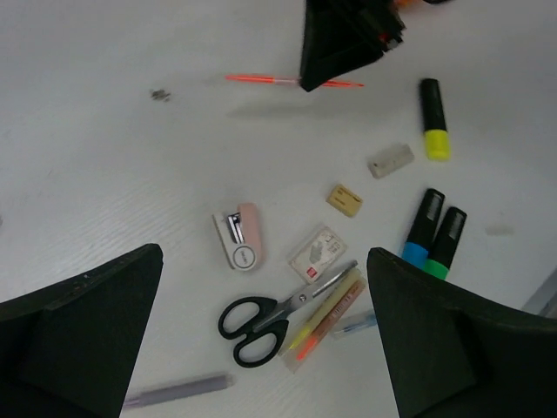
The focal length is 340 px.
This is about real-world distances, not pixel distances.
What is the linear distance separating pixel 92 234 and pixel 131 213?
0.133 ft

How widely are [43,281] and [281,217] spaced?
232 mm

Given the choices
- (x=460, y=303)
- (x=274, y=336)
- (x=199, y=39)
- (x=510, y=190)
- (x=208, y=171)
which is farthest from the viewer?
(x=510, y=190)

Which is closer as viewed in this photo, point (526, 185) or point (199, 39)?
point (199, 39)

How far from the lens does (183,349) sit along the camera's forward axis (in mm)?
317

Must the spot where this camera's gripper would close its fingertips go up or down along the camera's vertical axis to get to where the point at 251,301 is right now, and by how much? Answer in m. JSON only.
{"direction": "down", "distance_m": 0.068}

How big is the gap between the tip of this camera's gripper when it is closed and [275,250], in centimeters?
20.3

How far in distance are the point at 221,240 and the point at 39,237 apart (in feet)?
0.555

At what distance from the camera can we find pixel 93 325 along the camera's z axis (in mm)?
95

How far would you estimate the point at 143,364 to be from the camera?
30.9 cm

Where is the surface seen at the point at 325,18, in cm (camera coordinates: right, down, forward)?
(3.7, -14.5, 25.1)

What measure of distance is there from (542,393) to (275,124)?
1.156 ft

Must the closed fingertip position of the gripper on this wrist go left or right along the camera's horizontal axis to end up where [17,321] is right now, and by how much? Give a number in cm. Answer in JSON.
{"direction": "left", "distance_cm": 4.7}

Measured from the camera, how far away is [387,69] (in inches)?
16.64

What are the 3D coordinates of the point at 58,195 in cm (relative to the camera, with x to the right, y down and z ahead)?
(-20.9, -1.8, 32.5)

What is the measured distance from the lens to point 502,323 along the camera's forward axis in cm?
6.7

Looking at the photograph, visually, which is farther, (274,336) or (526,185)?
(526,185)

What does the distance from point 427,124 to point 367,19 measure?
0.199 meters

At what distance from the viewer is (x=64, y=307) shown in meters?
0.082

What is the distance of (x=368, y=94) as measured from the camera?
41.0cm

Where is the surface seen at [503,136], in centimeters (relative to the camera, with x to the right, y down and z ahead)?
(29.4, -10.0, 43.3)

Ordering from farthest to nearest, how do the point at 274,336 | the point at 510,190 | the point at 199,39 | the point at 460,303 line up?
the point at 510,190 → the point at 199,39 → the point at 274,336 → the point at 460,303

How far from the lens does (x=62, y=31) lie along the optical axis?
0.358 m

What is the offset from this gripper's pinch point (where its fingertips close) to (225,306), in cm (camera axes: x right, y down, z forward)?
(-4.2, 7.3, 18.2)

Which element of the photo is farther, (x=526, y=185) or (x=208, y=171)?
(x=526, y=185)

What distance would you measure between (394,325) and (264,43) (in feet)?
1.229

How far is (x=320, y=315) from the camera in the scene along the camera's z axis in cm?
33.8
